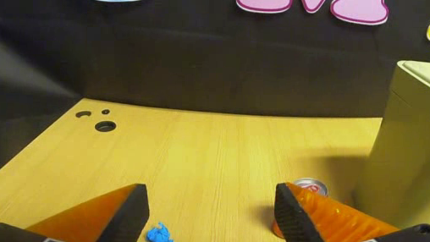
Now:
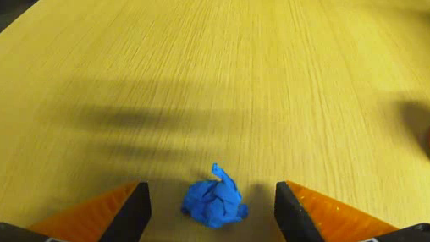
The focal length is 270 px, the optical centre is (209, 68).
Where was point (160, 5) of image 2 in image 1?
[138, 142]
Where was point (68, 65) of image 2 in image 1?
[86, 174]
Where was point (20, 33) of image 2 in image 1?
[49, 145]
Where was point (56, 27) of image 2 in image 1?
[74, 147]
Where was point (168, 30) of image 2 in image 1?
[142, 160]
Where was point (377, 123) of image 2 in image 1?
[246, 214]
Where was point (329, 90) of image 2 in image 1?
[222, 198]
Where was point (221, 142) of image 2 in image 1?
[164, 218]
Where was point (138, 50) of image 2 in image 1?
[126, 170]
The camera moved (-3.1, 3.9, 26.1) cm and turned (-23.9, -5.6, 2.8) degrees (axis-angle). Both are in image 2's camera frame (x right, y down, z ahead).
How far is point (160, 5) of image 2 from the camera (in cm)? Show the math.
In image 1: (138, 142)
Lens distortion: too large to triangulate
Estimated depth ≈ 34.3 cm
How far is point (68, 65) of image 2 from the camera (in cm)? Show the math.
In image 1: (86, 174)
Lens distortion: too large to triangulate
Estimated depth ≈ 25.9 cm
